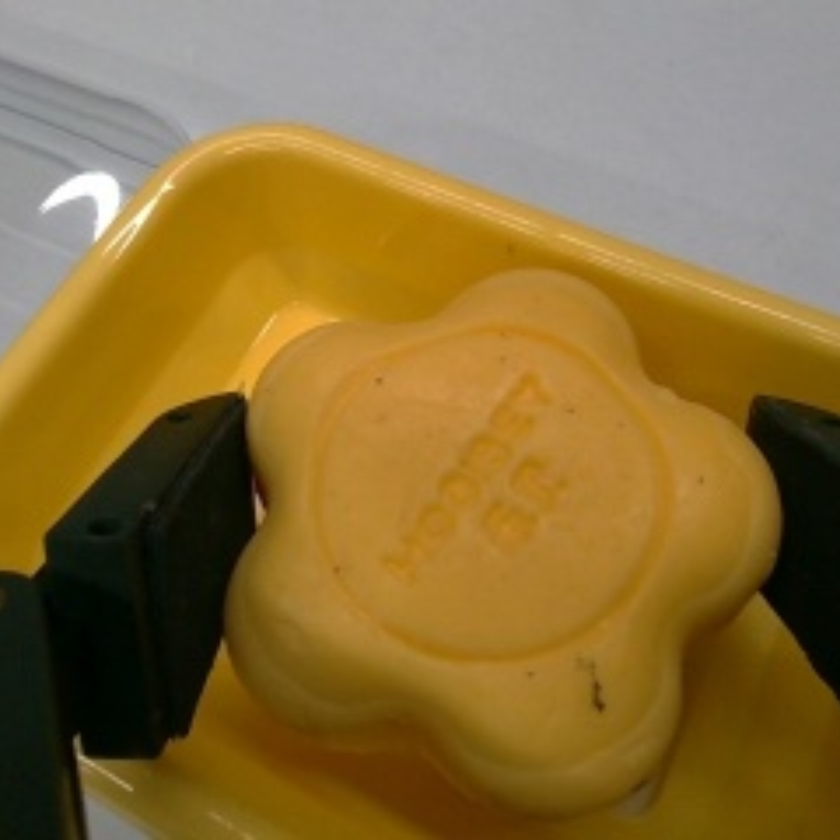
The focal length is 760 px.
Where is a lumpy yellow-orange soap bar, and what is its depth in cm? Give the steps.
Position in the image: (519, 530)
Edge pixels: (250, 431), (730, 616)
Apparent span = √((730 - 250)² + (616 - 431)²) = 514 px
Actual span ≈ 5.6 cm
Depth = focal length · actual span / apparent span = 760 · 5.6 / 514 = 8.3 cm
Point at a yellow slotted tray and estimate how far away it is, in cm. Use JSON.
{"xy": [288, 232], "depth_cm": 12.7}
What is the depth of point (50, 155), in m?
0.168
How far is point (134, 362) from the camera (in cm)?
11.8
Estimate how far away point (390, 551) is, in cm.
7.8
